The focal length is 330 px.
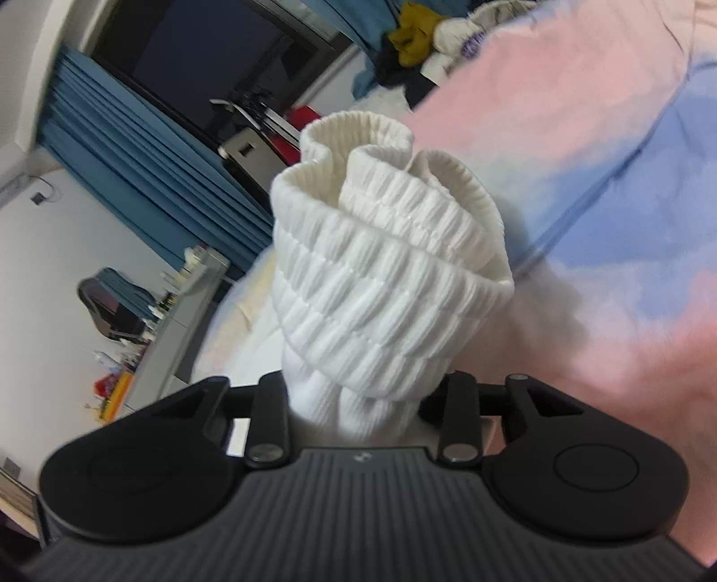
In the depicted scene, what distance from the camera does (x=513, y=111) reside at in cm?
34.6

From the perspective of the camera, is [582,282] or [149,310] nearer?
[582,282]

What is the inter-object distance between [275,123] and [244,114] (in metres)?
0.157

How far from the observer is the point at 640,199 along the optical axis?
16.6 centimetres

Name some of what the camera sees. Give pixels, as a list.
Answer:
- ribbed waistband (386, 287)

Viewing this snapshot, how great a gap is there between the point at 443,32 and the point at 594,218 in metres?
1.009

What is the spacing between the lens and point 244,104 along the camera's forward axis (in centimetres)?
123.3

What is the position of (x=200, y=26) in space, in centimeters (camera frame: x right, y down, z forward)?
(-93.7, -145.0, 131.1)

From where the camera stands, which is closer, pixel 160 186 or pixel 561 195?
pixel 561 195

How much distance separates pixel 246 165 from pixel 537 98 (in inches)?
35.56

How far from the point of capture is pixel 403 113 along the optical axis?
1001 millimetres

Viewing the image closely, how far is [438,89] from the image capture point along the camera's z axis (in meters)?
0.494

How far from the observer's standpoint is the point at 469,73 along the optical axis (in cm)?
44.2

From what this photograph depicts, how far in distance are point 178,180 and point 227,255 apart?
58.3 centimetres

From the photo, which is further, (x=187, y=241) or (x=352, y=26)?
(x=187, y=241)

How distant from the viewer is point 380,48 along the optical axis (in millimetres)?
1154

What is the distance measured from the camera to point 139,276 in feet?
5.835

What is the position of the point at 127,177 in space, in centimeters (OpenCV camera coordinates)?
(-151.0, -65.4, 164.7)
